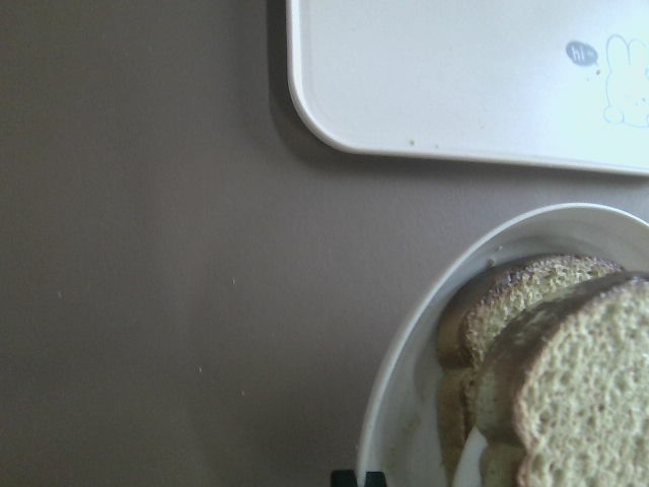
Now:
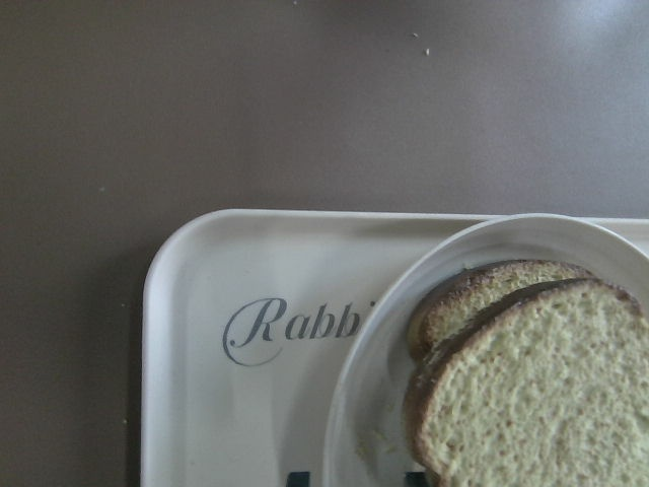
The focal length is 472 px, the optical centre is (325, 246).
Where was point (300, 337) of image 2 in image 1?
out of view
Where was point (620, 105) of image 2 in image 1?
out of view
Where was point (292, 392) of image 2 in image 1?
out of view
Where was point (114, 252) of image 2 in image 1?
out of view
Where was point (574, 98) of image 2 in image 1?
out of view
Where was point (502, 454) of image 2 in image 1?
moved
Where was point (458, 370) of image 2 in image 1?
moved
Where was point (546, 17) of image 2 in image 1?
out of view
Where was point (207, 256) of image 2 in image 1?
out of view
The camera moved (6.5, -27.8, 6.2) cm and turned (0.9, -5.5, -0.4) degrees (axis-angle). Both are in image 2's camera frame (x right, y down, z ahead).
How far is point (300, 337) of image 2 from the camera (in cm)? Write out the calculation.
Match in image 1: out of view, so can't triangulate
Depth: about 20.3 cm
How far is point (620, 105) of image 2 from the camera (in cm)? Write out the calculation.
Match in image 1: out of view, so can't triangulate
Depth: about 26.8 cm
